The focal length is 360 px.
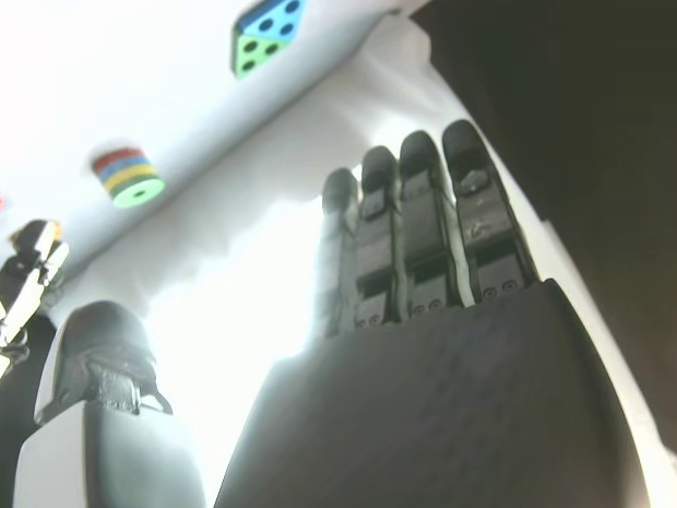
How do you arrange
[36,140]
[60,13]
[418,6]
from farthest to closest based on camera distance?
[418,6]
[36,140]
[60,13]

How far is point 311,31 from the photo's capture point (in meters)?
0.29

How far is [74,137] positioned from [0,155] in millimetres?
41

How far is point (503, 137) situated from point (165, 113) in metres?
0.32

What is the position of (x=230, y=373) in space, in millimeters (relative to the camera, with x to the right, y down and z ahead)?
(-120, 134, 408)

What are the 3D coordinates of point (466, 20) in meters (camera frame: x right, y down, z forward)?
(0.126, -0.230, 0.353)

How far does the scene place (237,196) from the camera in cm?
40.0

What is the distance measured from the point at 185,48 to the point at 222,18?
0.098ft

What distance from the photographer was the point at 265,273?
39.2cm

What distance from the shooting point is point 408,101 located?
0.33 meters

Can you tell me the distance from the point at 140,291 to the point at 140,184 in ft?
0.60

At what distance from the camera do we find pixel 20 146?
23.0cm

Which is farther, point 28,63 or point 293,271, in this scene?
point 293,271

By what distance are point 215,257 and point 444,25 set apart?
1.097 ft

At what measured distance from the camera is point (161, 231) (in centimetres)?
43.2

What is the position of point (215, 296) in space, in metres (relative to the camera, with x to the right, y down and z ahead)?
(-0.136, 0.048, 0.409)

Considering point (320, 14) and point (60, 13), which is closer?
point (60, 13)

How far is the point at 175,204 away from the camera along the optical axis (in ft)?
1.40

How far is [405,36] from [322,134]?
0.12m

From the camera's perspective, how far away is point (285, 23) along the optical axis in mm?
252

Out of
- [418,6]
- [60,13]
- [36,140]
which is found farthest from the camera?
[418,6]

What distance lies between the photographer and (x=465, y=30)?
13.99 inches

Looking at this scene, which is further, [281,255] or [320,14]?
[281,255]
